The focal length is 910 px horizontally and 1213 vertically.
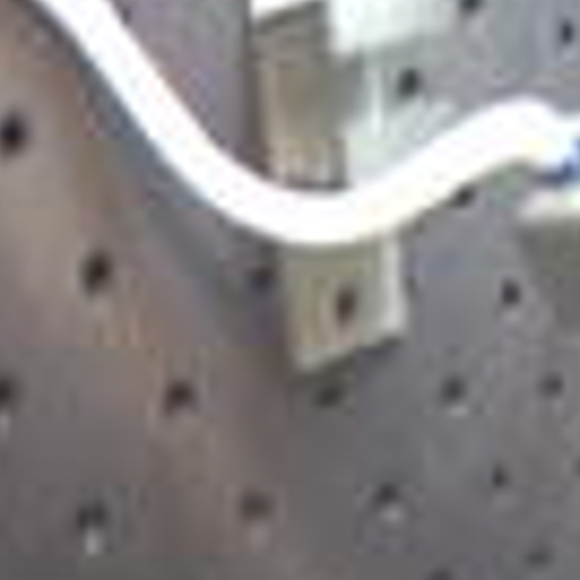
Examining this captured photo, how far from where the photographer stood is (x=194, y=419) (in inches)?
6.90

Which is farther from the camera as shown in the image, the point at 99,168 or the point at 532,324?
the point at 532,324

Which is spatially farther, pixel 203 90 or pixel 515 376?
pixel 515 376

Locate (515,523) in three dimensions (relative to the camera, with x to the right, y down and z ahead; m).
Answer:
(0.057, 0.045, 0.225)

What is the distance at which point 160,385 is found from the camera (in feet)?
0.56

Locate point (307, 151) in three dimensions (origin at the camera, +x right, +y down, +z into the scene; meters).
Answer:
(0.003, -0.021, 0.180)

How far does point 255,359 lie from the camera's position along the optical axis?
18.2cm

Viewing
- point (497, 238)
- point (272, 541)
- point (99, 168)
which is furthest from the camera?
point (497, 238)

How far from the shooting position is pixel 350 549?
0.20 meters

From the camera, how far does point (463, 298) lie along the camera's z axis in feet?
0.69

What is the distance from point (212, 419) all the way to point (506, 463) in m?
0.08

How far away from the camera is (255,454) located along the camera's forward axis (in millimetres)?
183

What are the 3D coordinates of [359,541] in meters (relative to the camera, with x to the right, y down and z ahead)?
(0.015, 0.042, 0.198)

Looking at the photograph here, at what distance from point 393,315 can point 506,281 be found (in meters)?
0.04

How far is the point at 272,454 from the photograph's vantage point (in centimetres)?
18.5

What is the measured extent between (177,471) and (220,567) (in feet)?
0.06

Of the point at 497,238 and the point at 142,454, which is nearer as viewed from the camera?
the point at 142,454

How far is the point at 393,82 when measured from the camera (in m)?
0.20

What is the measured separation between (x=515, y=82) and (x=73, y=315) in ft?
0.39

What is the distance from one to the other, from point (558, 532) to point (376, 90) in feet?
0.35

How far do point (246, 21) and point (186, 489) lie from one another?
7.0 centimetres

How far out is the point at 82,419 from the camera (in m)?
0.16

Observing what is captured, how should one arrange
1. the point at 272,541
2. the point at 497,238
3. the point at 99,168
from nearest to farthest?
the point at 99,168 → the point at 272,541 → the point at 497,238
